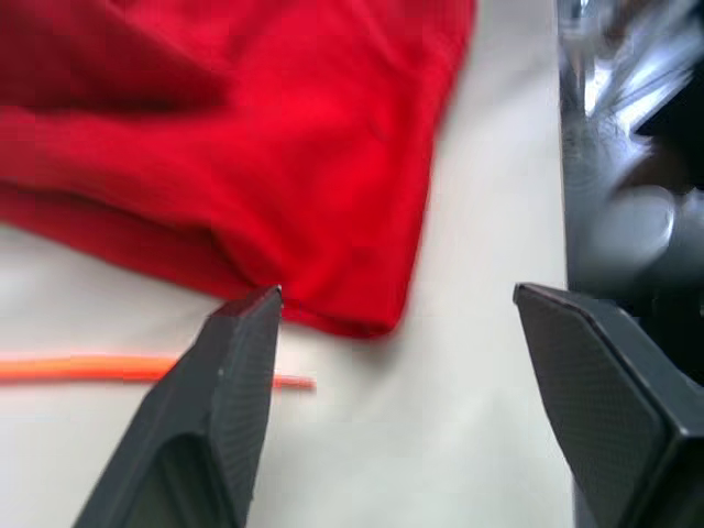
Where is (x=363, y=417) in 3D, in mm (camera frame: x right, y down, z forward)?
(3, 46, 128)

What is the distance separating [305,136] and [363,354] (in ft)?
0.269

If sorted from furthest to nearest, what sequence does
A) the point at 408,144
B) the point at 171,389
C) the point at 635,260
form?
1. the point at 635,260
2. the point at 408,144
3. the point at 171,389

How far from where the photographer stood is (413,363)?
0.456 ft

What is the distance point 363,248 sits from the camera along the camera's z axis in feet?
0.468

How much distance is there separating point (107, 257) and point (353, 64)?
0.143m

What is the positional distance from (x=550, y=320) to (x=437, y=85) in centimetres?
16.1

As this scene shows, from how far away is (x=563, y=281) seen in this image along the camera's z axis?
6.65 inches

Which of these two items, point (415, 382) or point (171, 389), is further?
point (415, 382)

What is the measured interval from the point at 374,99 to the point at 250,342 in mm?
152

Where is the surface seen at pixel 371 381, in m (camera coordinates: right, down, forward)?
(0.006, 0.037, 0.134)

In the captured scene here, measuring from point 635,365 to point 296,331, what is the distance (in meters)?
0.097

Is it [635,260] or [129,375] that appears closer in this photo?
[129,375]

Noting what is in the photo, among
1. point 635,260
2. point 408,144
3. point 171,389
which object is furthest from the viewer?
point 635,260

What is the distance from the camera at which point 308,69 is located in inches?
7.90

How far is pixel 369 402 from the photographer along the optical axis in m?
0.131

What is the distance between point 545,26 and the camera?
0.918ft

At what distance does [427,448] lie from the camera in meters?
0.124

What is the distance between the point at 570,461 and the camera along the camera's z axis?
0.249ft

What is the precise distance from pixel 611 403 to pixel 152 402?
67 millimetres

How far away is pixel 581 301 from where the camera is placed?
7.8 cm

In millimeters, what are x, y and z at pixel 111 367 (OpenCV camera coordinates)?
(-70, 30, 124)

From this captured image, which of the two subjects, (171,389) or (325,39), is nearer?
(171,389)
